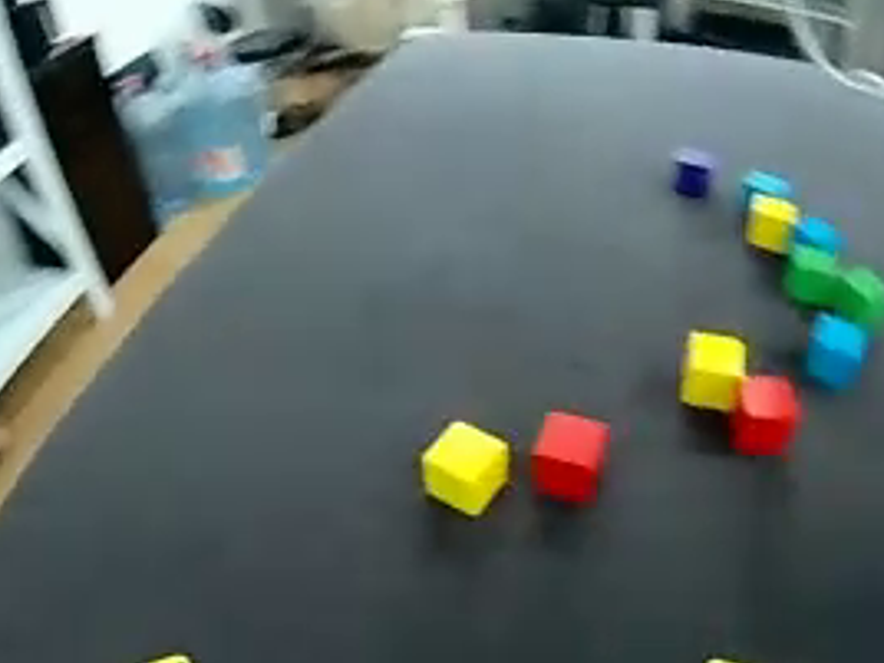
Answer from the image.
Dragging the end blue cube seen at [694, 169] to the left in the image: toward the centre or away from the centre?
toward the centre
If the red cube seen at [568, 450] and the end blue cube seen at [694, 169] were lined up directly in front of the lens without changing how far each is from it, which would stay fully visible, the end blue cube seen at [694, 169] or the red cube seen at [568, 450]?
the red cube
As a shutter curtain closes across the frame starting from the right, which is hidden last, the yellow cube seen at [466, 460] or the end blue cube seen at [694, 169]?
the yellow cube
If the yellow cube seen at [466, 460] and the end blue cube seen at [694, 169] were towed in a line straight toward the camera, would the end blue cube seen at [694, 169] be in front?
no
